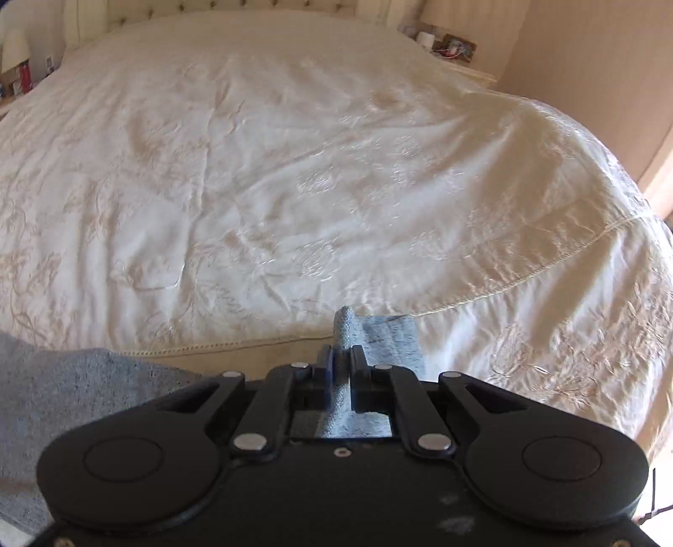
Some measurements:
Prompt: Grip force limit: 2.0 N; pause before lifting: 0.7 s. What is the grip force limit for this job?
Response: 2.0 N

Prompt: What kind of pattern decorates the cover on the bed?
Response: Embroidered floral pattern

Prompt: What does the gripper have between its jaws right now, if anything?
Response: Blue-grey fabric

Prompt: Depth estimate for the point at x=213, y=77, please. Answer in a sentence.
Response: The depth is 497 mm.

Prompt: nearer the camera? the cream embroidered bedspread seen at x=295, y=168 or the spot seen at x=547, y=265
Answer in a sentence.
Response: That's the spot seen at x=547, y=265.

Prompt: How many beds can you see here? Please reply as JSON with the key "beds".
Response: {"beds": 1}

